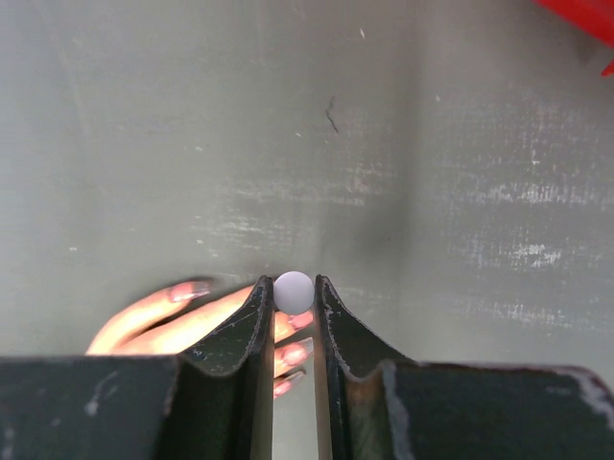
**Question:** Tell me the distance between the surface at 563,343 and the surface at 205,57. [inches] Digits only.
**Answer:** 8.6

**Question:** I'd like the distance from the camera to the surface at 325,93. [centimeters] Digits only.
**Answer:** 17.4

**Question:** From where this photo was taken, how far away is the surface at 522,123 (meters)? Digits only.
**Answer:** 0.151

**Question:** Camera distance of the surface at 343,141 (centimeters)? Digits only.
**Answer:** 17.7

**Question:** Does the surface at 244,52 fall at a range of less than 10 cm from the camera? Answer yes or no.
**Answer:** No.

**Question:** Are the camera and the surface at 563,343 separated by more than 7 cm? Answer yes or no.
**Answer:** Yes.

